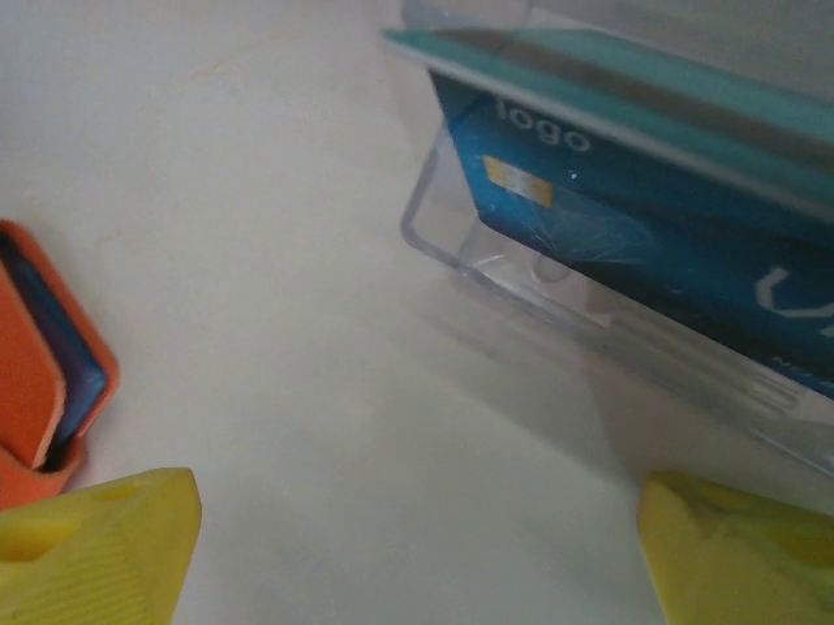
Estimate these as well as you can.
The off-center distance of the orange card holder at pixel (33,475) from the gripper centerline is eleven centimetres left.
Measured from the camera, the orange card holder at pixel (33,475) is fifteen centimetres away.
